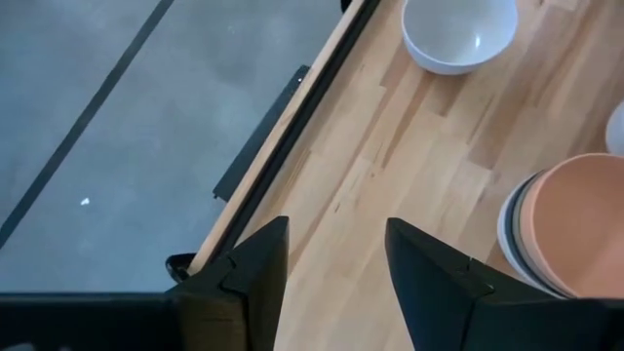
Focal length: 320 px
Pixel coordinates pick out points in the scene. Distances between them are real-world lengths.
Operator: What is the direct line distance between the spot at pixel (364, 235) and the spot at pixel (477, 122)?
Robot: 24.1 cm
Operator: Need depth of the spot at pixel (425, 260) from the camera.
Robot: 7.8 cm
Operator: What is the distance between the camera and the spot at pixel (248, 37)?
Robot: 156.0 cm
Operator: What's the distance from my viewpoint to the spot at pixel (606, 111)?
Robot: 45.0 cm
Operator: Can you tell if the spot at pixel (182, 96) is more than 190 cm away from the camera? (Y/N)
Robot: N
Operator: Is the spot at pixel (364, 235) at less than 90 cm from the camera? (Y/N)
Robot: Y
